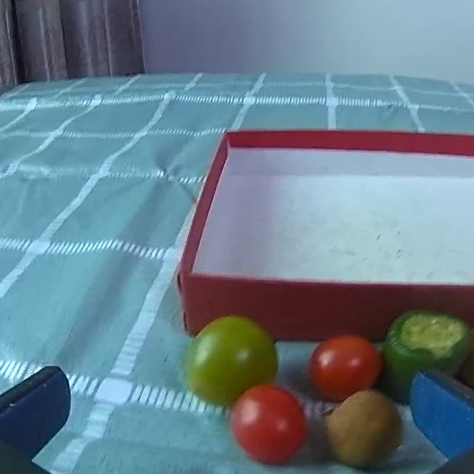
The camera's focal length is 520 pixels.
> To grasp the red cherry tomato located at (269, 418), what opening width is needed in inches? No need to be exact. Use a full sentence.
A grasp on the red cherry tomato located at (269, 418) requires a jaw opening of about 1 inch.
> Need the closer of the red box and the red cherry tomato located at (269, 418) to the camera. Use a full sentence.
The red box and the red cherry tomato located at (269, 418) differ in depth, and the closer of them is the red cherry tomato.
